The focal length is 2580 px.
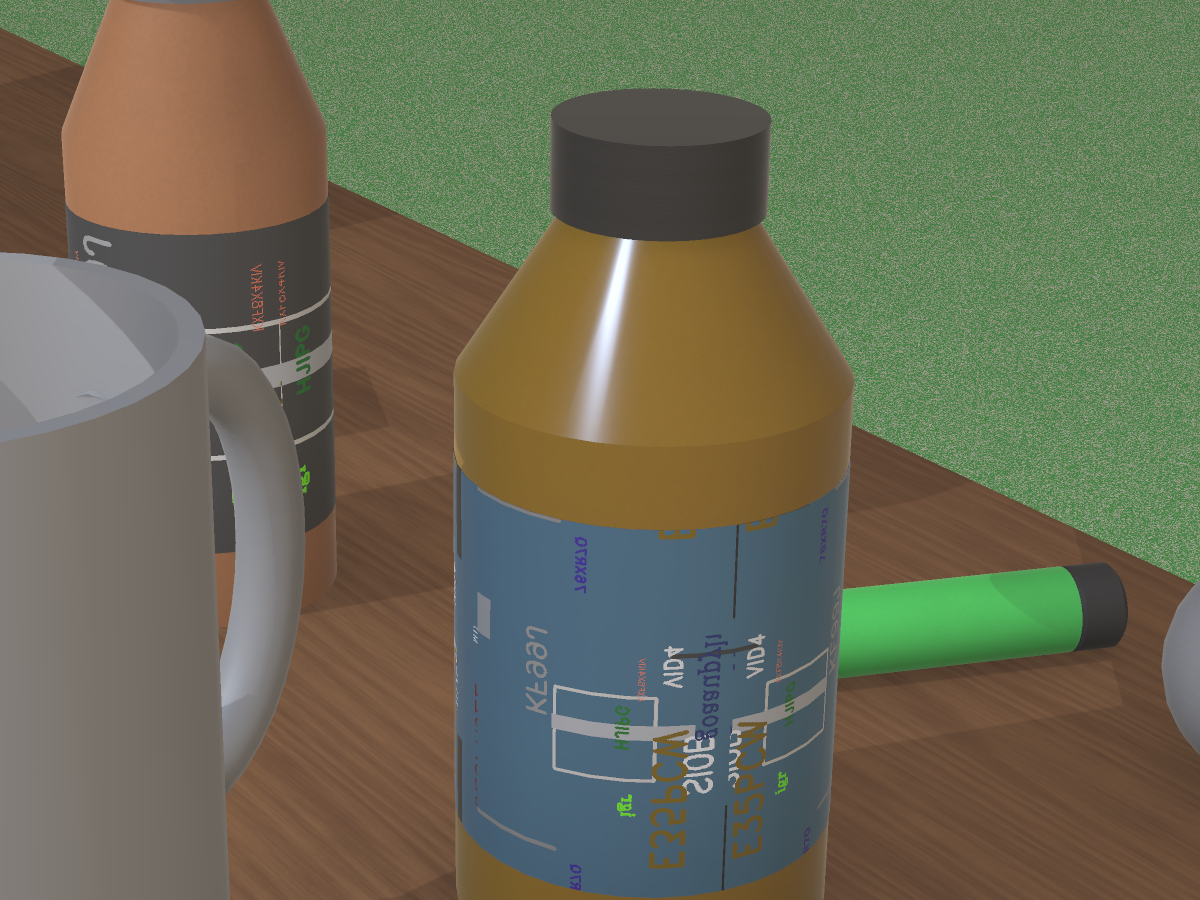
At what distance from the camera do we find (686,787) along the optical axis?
0.358 meters

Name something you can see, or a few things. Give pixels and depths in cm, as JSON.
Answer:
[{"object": "bottle", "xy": [649, 530], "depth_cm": 34.3}]

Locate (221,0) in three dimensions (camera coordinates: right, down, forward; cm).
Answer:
(-6.5, -7.7, 44.0)

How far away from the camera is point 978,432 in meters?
2.627

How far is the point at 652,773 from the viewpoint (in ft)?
1.170

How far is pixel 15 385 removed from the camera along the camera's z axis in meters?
0.336

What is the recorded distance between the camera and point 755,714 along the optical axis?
14.08 inches

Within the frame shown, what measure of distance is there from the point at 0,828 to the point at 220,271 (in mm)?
175

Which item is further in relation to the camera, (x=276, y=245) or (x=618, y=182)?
(x=276, y=245)

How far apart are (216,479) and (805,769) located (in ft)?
0.464

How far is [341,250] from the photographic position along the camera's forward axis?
681 mm

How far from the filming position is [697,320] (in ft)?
1.121

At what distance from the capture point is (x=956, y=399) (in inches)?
106.78

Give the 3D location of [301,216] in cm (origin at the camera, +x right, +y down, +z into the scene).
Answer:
(-5.3, -4.1, 45.5)

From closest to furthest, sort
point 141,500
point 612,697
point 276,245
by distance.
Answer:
point 141,500, point 612,697, point 276,245

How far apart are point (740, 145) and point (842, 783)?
5.09 inches

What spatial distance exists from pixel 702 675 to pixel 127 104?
0.159m

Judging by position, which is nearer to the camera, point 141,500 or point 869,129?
point 141,500
